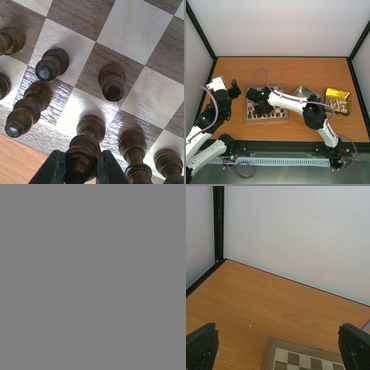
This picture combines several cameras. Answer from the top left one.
the dark turned chessman at (x=85, y=142) ↔ the board at (x=123, y=28) distance: 6.3 centimeters
pixel (x=83, y=109) depth (from camera): 13.2 centimeters
the dark turned chessman at (x=85, y=142) z distance from camera: 10.3 centimeters
pixel (x=170, y=21) camera depth: 11.2 centimeters
the board at (x=123, y=28) depth value: 11.4 centimeters
depth to pixel (x=111, y=87): 9.8 centimeters
